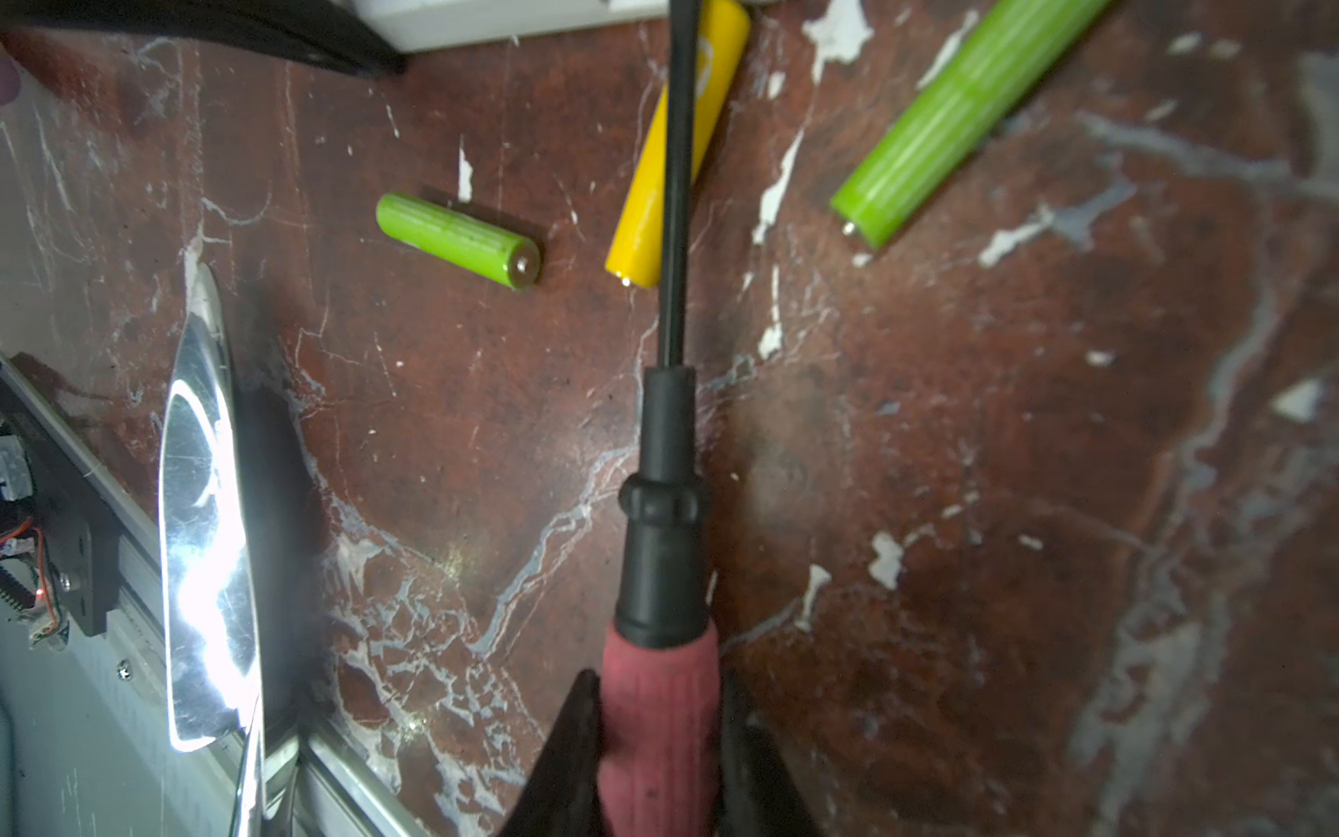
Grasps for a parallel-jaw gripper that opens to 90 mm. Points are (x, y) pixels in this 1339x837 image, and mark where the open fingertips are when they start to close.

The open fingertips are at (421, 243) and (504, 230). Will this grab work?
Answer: No

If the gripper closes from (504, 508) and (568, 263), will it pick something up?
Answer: No

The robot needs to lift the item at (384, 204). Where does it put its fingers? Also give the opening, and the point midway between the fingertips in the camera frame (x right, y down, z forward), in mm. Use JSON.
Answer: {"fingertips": [[453, 312], [481, 161]], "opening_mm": 33, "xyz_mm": [-44, -40, 111]}

